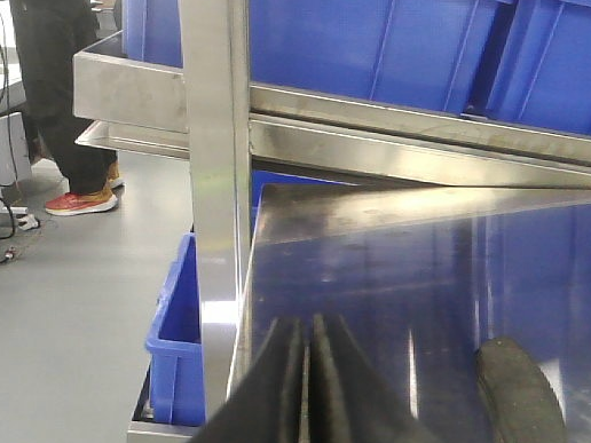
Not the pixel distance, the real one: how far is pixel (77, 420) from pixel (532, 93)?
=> 122.7 centimeters
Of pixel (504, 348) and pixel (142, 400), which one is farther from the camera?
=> pixel (142, 400)
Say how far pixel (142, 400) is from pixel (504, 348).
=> 72.2 centimeters
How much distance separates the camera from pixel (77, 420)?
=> 136.9 centimeters
